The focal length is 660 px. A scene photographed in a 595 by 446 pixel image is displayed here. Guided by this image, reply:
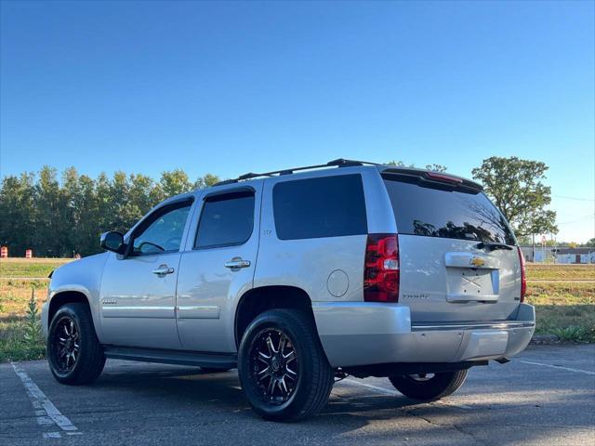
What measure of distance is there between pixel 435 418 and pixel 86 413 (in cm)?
292

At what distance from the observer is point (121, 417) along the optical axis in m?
5.37

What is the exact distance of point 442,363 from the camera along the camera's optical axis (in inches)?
195

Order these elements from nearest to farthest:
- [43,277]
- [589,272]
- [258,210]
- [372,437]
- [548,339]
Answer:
[372,437]
[258,210]
[548,339]
[43,277]
[589,272]

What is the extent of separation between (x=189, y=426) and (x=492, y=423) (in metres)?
2.42

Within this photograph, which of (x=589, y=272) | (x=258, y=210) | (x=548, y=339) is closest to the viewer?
(x=258, y=210)

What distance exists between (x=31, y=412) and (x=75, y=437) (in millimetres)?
1100

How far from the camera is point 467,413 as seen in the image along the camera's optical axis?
226 inches

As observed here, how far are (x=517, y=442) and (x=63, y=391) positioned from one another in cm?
437

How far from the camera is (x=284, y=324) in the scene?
5086 mm

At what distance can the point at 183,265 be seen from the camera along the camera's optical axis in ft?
20.0

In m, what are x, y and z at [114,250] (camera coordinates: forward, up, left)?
(6.79, -0.28, 1.88)

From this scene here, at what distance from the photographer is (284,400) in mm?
5098

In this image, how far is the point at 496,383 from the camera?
7410mm

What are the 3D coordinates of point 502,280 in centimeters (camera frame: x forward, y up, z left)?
(546, -47, -170)

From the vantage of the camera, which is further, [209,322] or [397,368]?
[209,322]

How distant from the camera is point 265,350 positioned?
5.30 meters

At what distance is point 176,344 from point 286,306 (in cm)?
131

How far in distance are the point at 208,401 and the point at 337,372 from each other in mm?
1527

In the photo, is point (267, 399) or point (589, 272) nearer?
point (267, 399)

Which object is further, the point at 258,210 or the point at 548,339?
the point at 548,339

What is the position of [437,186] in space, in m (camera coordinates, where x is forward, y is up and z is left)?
(5.51, 0.31, -1.17)

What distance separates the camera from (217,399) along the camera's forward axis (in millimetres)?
6340
